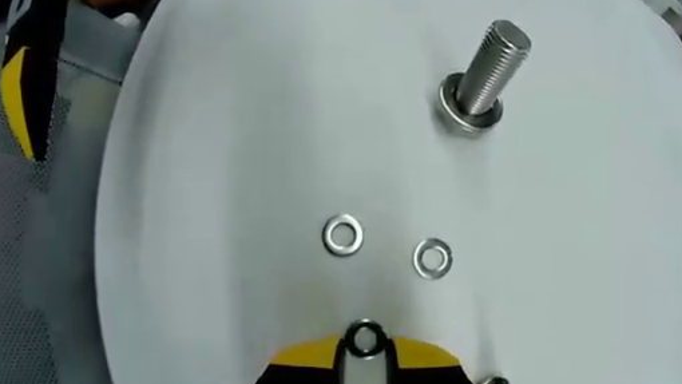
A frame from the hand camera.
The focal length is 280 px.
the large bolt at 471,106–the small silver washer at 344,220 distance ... 83 millimetres
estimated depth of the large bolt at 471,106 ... 122 millimetres
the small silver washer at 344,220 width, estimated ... 19 millimetres
